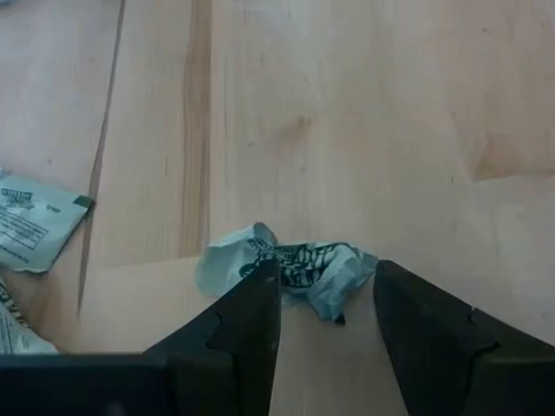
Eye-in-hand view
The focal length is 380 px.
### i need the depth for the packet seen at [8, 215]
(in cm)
13.3 cm.

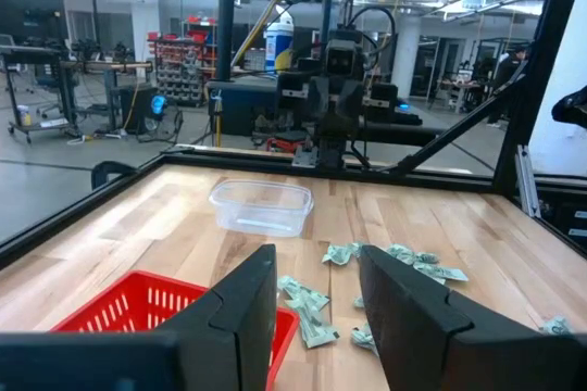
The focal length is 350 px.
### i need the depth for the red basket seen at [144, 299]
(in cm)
29.3 cm.

